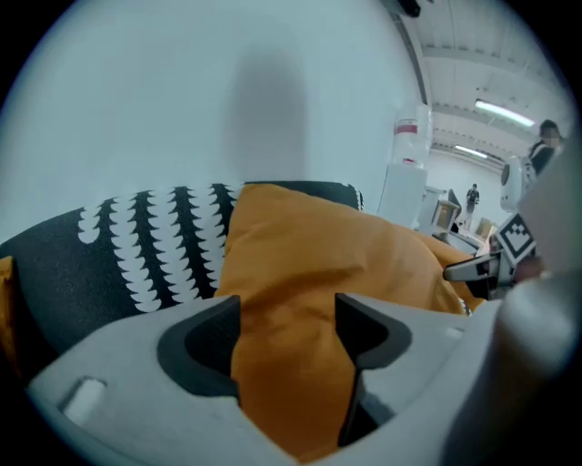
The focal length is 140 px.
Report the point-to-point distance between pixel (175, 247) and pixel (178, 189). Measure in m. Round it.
0.09 meters.
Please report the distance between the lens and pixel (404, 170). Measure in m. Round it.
0.73 meters.
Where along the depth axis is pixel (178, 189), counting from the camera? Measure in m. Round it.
0.18 meters.
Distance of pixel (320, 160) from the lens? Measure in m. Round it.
0.40 meters.
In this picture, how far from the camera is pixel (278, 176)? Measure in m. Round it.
0.33 meters.
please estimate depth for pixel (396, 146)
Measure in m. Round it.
0.76 meters.
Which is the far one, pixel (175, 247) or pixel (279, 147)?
Pixel (279, 147).
